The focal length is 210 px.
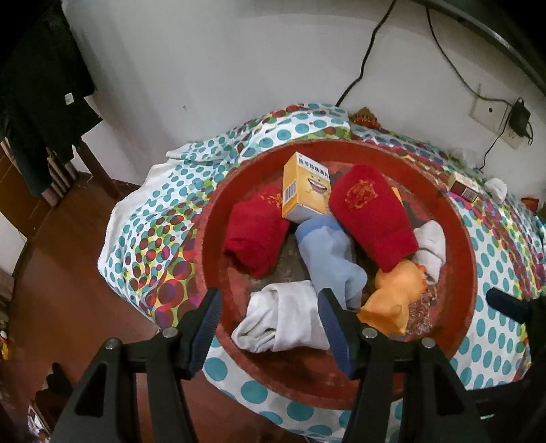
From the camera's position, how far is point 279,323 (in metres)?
0.139

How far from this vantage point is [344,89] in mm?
331

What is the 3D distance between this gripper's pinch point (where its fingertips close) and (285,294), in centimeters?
2.4

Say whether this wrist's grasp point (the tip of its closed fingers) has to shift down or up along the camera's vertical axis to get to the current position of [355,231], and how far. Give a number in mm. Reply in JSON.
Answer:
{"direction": "up", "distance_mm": 38}

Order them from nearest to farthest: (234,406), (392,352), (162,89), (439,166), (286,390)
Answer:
(392,352)
(286,390)
(439,166)
(162,89)
(234,406)

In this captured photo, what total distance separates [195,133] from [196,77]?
0.662ft

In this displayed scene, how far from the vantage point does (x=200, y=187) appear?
0.441m

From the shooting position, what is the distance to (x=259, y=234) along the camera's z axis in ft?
0.597

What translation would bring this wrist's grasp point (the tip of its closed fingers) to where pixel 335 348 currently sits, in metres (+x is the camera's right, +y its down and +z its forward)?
(0.029, 0.015, -0.051)

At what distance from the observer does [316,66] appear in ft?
1.017

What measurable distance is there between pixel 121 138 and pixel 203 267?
3.277ft

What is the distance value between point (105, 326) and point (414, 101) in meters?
1.412

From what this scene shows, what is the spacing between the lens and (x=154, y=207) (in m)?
0.454

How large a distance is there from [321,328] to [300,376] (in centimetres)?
5.7

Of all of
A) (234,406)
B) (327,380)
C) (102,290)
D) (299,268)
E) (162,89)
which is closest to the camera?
(327,380)

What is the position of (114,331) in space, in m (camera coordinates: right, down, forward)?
(-0.752, 0.467, 0.730)

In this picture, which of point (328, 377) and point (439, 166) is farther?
point (439, 166)

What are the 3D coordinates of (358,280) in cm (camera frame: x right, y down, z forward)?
(6.9, 3.5, 15.1)

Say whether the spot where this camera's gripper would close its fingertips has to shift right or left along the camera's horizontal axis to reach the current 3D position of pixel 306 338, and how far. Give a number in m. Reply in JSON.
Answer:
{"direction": "right", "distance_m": 0.028}

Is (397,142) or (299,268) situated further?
(397,142)

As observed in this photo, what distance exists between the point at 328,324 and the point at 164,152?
2.866 ft

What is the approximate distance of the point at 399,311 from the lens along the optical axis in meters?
0.132

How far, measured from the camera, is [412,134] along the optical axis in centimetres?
33.4

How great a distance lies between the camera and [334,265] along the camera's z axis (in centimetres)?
15.8

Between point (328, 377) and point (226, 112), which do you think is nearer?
point (328, 377)

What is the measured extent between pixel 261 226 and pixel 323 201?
74 millimetres

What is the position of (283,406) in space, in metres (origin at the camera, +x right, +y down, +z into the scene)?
(0.013, 0.153, 0.140)
